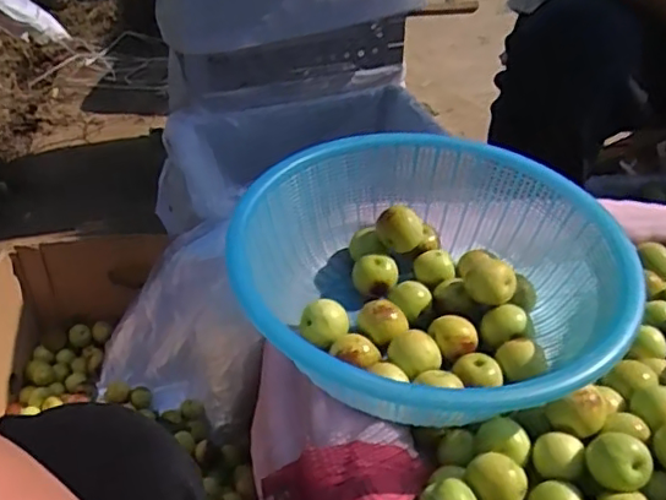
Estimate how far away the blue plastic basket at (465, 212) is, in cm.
51.3
